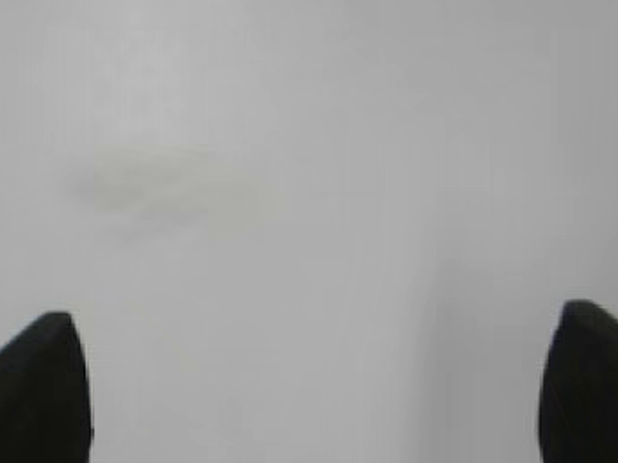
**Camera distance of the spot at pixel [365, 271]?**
31.3 centimeters

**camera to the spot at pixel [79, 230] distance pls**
32.5 centimeters

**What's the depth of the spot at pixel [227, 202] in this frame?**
31.8 centimeters

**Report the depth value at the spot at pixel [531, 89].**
30.5 centimeters

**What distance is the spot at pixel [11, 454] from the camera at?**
9.6 centimeters

